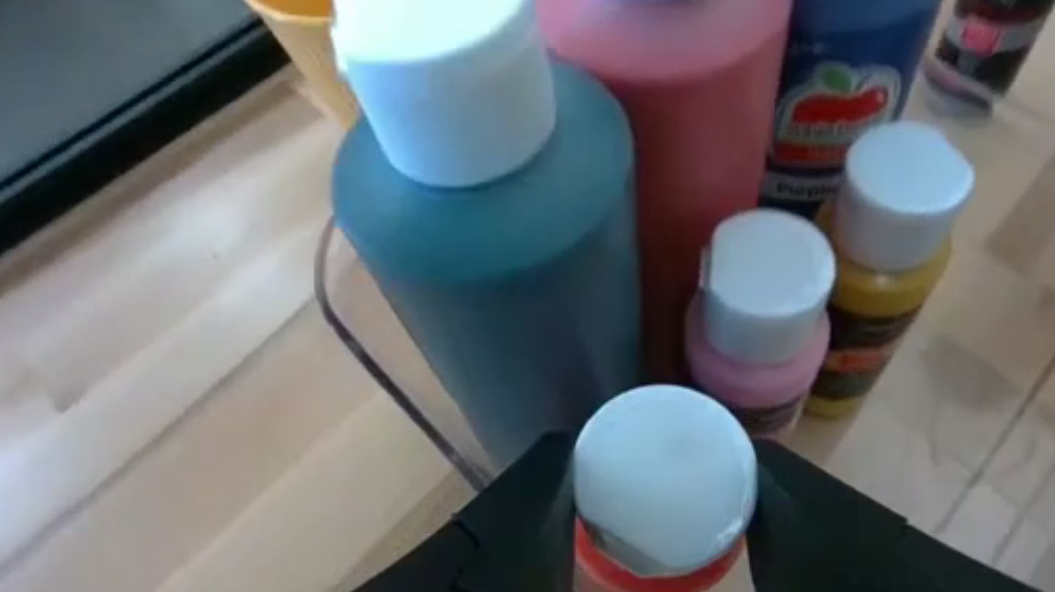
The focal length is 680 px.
Give your best guess for how wide the white cap at pixel [664, 494] is. (Unit: millimetres)

About 25mm

Estimate how far from the lens the white cap at pixel [664, 494] is. (Unit: millimetres)

About 94mm

